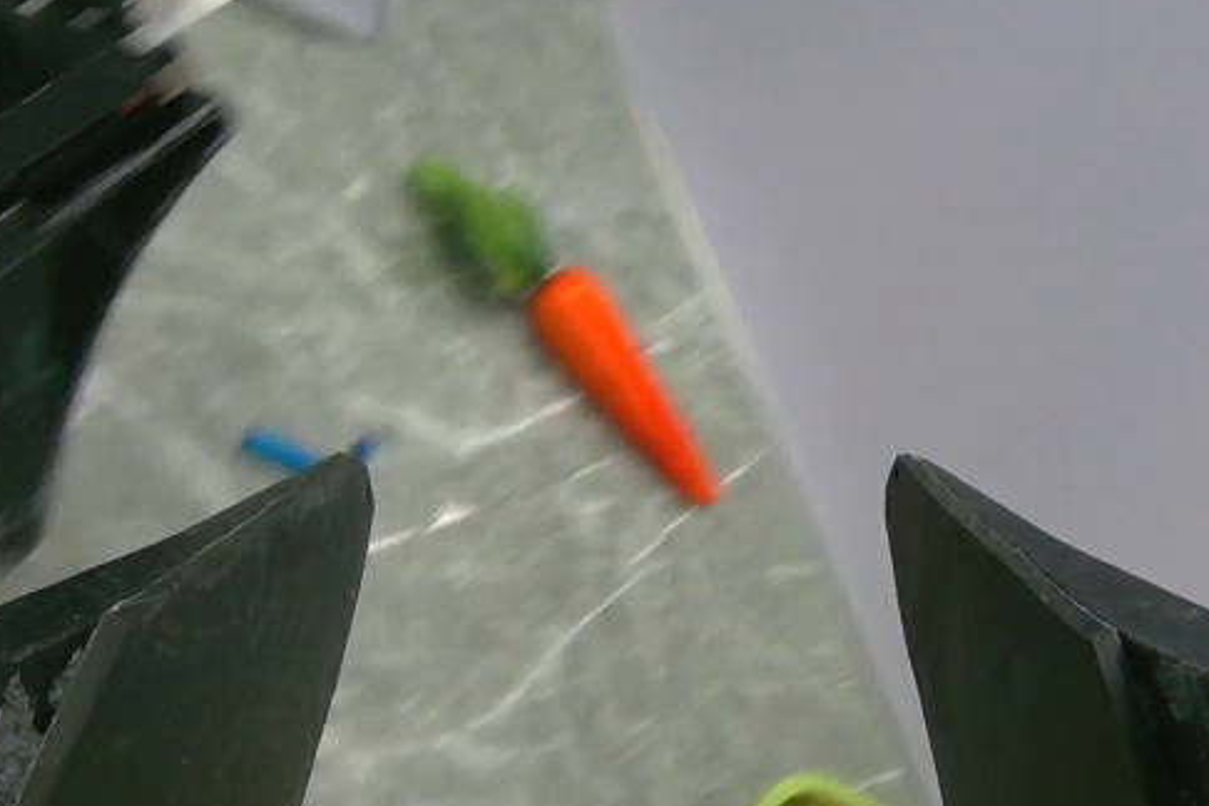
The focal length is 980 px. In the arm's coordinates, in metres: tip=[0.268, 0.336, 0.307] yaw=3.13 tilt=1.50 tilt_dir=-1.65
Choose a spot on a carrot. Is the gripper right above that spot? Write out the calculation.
Carrot: pixel (575, 317)
Going straight down, the gripper lands at: (14, 760)
Offset right in the picture: about 0.189 m
Offset up in the picture: about 0.261 m
Picture right, in the arm's axes = (cos(yaw), sin(yaw)) = (cos(3.13), sin(3.13)) = (-1.000, 0.012)
Picture up, in the arm's axes = (-sin(yaw), cos(yaw)) = (-0.012, -1.000)
Move = offset right * picture right + offset up * picture up = 0.189 * (-1.000, 0.012) + 0.261 * (-0.012, -1.000) = (-0.192, -0.259) m
New position = tip + move = (0.268, 0.336) + (-0.192, -0.259) = (0.076, 0.077) m
Length of the move = sqrt((-0.192)^2 + (-0.259)^2) = 0.322 m
Lined up (within 0.02 m)? 0.322 >= 0.02, so no
